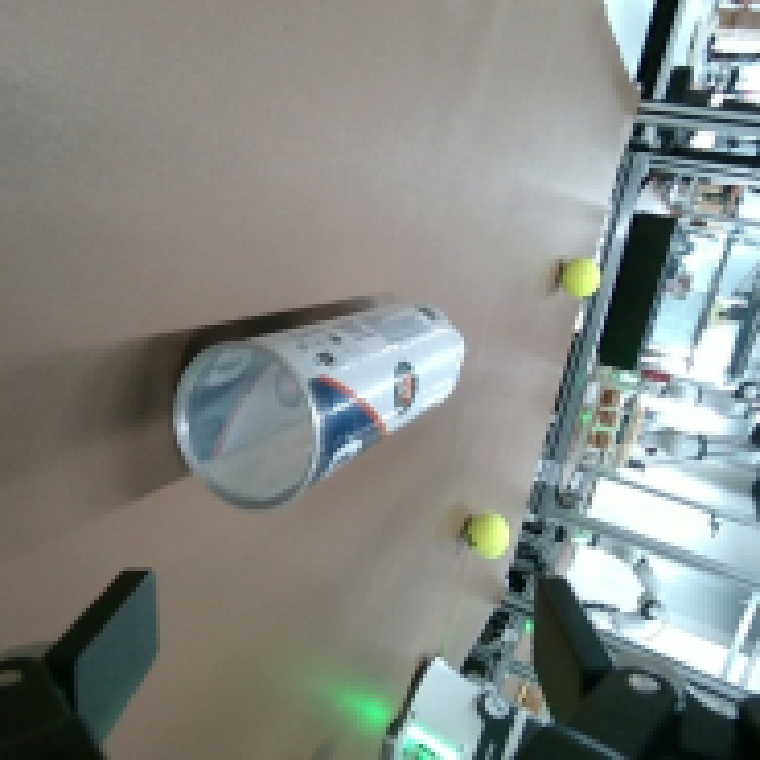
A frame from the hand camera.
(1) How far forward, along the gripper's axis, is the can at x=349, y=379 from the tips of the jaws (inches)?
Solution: Roughly 5.3 in.
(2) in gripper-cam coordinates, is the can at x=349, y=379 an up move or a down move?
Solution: Up.
